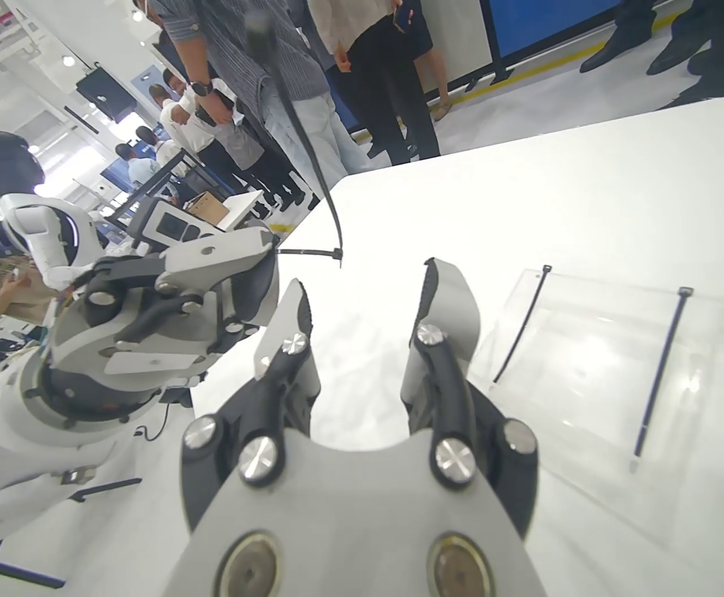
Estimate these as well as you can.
Q1. I'd like the distance from the camera to pixel 580,325. [centimeters] Round it.
A1. 19 centimetres

Q2. pixel 557,576 or the white table near 509,185 nearer to camera
A2. pixel 557,576

Q3. Is pixel 88,421 out past 9 centimetres from the camera? (yes/no)
A3. yes

Q4. How far does the camera sit from pixel 464,48 in centimeters? Round it.
A4. 187 centimetres

Q5. I'm trying to figure out how much farther back pixel 322,394 is than pixel 583,331. Any idea in centimeters? Round it.
A5. 10 centimetres

